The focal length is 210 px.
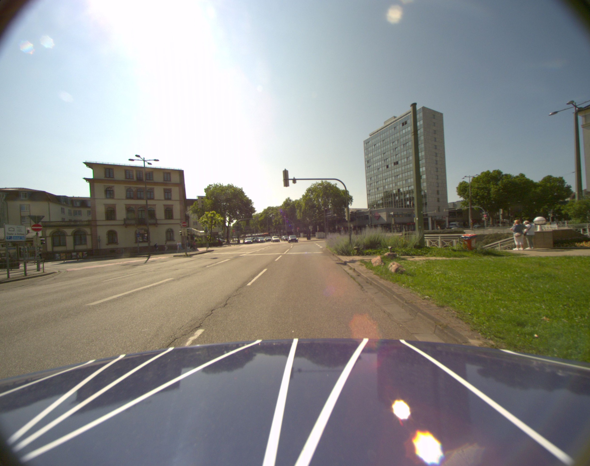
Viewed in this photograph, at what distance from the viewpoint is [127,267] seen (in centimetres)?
1599

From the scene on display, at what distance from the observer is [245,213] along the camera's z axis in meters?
70.5

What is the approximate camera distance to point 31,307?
5.86 meters

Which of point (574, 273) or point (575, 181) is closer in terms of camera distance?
point (574, 273)

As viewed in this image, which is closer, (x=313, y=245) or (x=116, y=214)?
(x=313, y=245)

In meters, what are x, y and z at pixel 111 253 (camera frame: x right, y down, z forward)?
(-32.25, 3.11, 36.11)

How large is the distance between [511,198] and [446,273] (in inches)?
3762

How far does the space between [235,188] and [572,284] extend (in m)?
65.7

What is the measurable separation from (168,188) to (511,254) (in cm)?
4777

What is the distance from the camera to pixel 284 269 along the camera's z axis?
383 inches

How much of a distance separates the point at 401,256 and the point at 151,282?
11.4m

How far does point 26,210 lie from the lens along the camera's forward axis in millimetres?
50743

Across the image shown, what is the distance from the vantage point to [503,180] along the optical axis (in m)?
72.5

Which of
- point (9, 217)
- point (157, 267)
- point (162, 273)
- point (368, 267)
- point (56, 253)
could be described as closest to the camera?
point (368, 267)

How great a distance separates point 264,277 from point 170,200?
134ft

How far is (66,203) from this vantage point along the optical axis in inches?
2291

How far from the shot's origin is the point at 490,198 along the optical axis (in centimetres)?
7382

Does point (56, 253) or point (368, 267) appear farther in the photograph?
point (56, 253)

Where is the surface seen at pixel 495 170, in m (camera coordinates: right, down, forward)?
(74.96, -24.44, 77.95)

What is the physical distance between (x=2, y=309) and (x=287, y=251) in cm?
1595

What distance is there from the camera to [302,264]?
11.2 metres

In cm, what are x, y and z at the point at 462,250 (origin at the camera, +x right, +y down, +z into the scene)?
(830, 78, 1032)

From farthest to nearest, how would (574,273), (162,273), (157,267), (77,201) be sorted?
(77,201)
(157,267)
(162,273)
(574,273)
